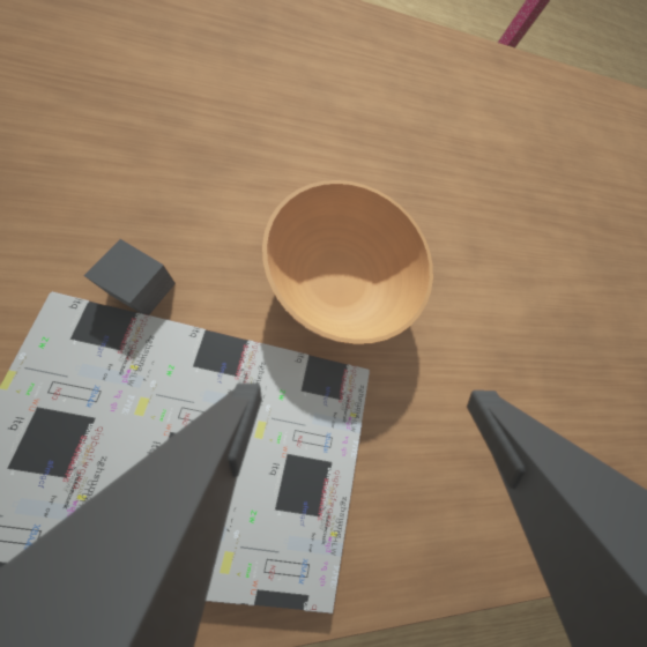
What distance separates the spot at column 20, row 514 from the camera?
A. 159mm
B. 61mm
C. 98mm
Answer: A.
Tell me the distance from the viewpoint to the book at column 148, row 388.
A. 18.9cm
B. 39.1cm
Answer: A.
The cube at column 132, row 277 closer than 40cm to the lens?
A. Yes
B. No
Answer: A.
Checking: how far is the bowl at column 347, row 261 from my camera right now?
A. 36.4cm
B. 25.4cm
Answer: B.
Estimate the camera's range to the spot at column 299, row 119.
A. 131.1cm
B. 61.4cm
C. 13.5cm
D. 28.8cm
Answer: D.
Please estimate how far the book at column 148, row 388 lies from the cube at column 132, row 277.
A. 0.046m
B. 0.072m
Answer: B.
